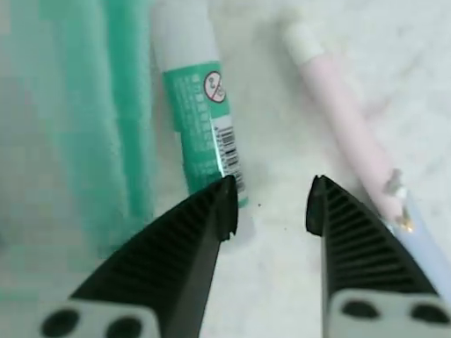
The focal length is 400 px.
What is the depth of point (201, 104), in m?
0.139
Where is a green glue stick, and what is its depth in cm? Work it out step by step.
Pixel: (185, 49)
Opposite edges: (171, 111), (226, 98)
Size in pixels = sqrt((226 - 171)^2 + (111 - 98)^2) = 57 px
Actual size: about 2.0 cm
Distance = focal length * actual size / size in pixels = 400 * 2.0 / 57 = 14.0 cm
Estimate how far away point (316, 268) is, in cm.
16.2
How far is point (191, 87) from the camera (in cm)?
13.9
